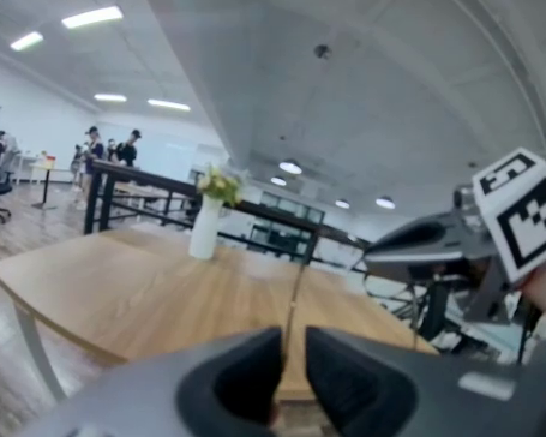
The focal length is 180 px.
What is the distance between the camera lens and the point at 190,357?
6.1cm

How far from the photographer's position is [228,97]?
2581 mm

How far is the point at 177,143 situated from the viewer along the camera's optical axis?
4.75m

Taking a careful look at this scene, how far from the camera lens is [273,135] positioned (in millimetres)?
4847

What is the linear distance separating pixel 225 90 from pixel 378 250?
300.0 centimetres

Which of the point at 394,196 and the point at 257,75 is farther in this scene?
the point at 394,196

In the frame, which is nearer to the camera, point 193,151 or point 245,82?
point 245,82

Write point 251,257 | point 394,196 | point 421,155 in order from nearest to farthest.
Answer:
1. point 251,257
2. point 421,155
3. point 394,196

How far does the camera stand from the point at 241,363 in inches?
2.56

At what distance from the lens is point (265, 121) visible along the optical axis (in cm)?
434.6

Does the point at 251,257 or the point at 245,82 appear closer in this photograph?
the point at 251,257

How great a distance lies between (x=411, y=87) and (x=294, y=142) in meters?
3.21

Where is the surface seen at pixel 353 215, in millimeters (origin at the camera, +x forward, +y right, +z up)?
(6912, 3256, 163)

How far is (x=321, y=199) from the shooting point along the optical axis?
712.4 centimetres

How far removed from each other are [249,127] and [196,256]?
4416 mm

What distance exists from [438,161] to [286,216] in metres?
4.85

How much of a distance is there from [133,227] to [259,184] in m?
6.68

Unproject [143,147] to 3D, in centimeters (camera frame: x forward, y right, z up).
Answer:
(454.0, -369.9, 208.6)

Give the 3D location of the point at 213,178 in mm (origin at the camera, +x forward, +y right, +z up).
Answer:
(623, -210, 142)

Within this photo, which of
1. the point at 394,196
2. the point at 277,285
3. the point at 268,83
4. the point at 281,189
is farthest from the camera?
the point at 281,189

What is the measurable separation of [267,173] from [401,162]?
4636 mm

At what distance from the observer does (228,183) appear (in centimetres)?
64.6

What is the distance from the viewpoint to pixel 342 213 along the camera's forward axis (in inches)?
278.48
